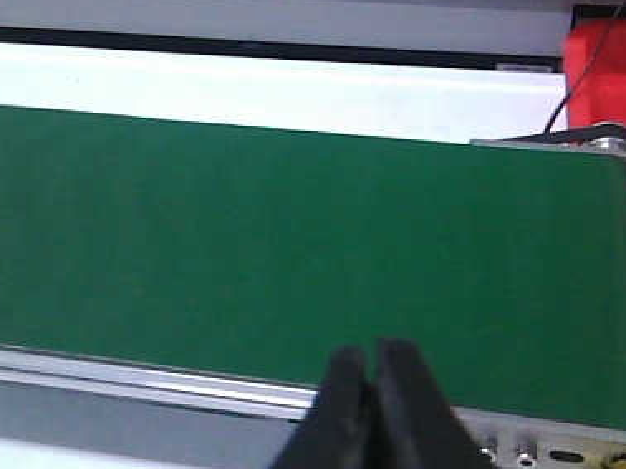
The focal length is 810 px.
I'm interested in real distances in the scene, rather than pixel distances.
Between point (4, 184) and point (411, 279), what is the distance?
0.204m

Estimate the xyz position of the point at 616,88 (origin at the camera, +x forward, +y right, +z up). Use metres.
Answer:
(0.525, 0.201, 0.096)

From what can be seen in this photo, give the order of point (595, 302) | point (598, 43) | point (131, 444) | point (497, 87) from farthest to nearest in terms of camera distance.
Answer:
point (497, 87) > point (598, 43) > point (131, 444) > point (595, 302)

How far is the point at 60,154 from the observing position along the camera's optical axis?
41.5cm

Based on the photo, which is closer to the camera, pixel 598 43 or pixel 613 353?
pixel 613 353

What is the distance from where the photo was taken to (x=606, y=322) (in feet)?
1.024

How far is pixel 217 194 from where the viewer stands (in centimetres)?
38.4

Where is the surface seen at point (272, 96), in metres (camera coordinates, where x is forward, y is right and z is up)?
(0.558, -0.028, 0.094)

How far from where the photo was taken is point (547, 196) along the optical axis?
0.363 metres

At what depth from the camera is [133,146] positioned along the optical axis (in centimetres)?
41.4

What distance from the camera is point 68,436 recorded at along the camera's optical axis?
15.04 inches

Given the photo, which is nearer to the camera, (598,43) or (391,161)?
(391,161)

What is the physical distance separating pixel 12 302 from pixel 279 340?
0.374 feet

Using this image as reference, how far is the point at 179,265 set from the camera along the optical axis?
0.353 m

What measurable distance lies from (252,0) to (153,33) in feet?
0.289

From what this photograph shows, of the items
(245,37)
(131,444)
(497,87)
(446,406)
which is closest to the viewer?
(446,406)

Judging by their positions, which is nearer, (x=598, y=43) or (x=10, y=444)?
(x=10, y=444)

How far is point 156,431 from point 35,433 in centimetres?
5.5

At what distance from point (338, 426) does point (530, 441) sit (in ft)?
0.708

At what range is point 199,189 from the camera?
0.388 metres

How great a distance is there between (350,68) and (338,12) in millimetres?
40

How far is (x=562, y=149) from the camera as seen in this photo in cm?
38.4

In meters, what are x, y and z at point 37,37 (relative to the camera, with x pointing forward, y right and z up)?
(0.633, -0.209, 0.151)
